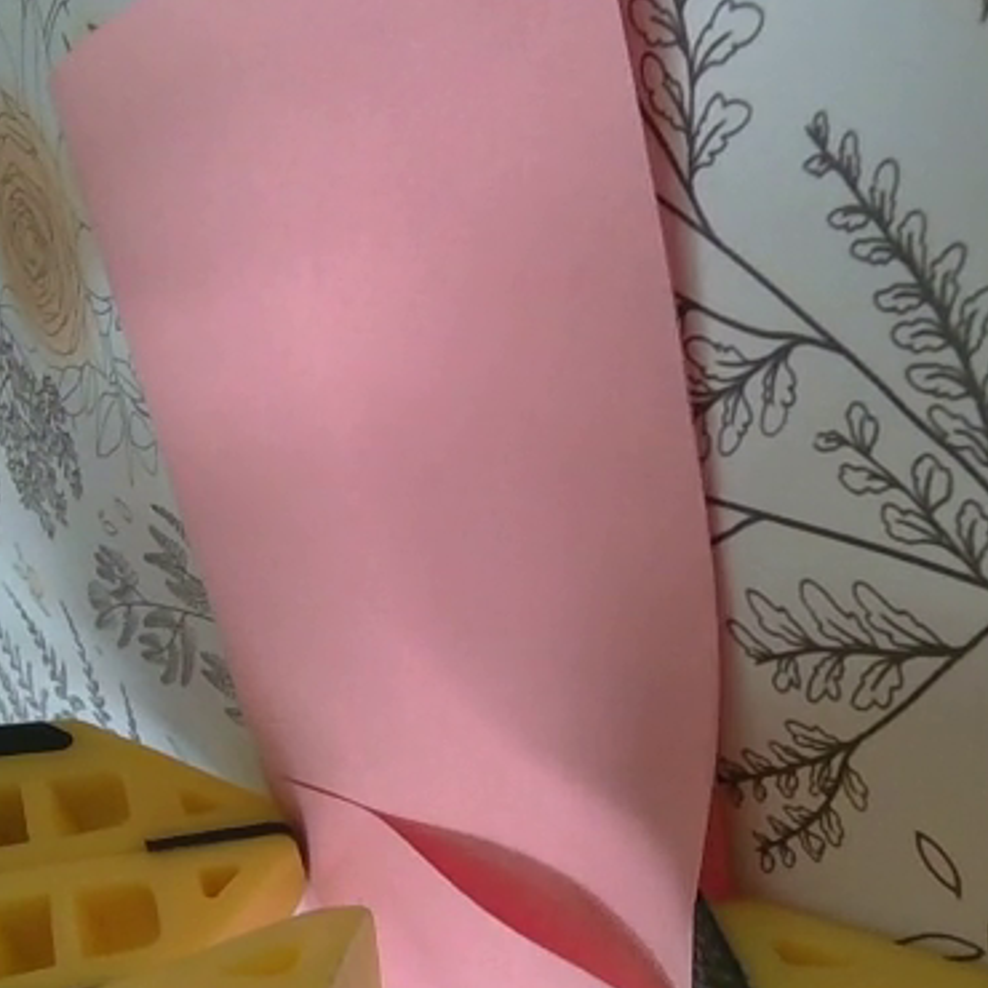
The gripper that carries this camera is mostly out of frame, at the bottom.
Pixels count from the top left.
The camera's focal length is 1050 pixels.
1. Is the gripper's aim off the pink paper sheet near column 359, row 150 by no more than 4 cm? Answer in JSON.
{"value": false}
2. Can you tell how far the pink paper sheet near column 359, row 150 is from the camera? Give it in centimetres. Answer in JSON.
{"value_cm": 9.7}
